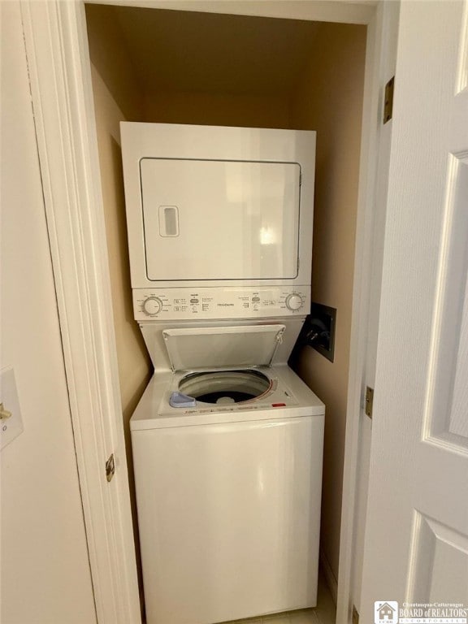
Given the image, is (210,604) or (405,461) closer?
(405,461)

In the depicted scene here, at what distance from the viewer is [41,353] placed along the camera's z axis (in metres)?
0.66

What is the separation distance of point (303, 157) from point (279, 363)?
106 cm

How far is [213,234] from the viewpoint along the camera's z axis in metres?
1.27

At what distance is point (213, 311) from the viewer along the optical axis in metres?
1.32

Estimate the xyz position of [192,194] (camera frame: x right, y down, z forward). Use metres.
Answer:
(-0.18, -0.51, 1.23)

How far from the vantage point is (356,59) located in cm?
116

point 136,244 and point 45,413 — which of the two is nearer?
point 45,413

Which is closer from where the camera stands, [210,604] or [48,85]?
[48,85]

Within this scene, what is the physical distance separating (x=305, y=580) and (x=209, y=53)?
282 cm

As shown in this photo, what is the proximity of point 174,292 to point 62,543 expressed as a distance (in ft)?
2.95

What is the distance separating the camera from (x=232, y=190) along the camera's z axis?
4.09 ft

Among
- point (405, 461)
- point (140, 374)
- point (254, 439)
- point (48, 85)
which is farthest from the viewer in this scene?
point (140, 374)

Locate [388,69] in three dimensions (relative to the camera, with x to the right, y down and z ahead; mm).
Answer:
(405, -635, 745)

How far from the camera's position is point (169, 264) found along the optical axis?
127cm

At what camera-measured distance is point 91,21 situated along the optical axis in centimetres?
108

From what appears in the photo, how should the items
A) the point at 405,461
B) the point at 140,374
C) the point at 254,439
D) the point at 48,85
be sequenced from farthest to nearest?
the point at 140,374 > the point at 254,439 > the point at 405,461 > the point at 48,85

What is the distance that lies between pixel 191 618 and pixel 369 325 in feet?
5.02

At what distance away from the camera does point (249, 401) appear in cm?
124

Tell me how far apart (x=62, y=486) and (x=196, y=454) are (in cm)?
50

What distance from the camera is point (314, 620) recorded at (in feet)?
4.53

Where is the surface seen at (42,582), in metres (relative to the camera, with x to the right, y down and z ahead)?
(-0.42, 0.60, 0.63)

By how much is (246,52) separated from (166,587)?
2.75 metres
